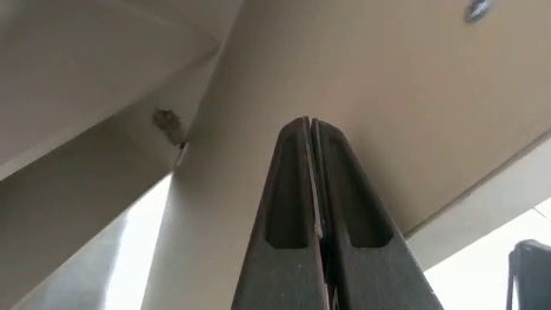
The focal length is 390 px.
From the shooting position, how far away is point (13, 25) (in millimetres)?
348

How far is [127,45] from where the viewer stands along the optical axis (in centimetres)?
40.1

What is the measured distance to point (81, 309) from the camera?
60.2 cm

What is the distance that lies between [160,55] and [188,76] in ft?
0.387

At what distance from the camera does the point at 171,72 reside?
408mm

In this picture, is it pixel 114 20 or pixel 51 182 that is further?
pixel 51 182

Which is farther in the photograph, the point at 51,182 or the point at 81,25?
the point at 51,182

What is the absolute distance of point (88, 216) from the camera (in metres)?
0.561

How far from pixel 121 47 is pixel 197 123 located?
0.171 metres

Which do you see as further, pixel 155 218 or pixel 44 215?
pixel 155 218

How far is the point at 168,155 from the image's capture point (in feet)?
2.113

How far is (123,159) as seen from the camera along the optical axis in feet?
2.105

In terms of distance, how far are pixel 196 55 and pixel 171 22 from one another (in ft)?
0.193

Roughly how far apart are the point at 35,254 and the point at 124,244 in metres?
0.192

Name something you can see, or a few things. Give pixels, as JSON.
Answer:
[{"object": "small screw", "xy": [478, 8]}]

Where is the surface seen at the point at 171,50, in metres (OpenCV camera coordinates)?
(-0.116, -0.118, 0.433)

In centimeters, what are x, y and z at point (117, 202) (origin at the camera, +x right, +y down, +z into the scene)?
(-24.2, 7.2, 59.5)

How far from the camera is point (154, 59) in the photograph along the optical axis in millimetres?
408
